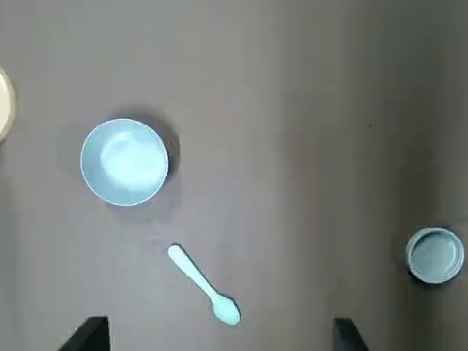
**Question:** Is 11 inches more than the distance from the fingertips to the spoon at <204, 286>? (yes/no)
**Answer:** No.

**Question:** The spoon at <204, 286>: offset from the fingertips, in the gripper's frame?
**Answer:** Left: 2.3 inches; down: 5.4 inches; forward: 16.4 inches.

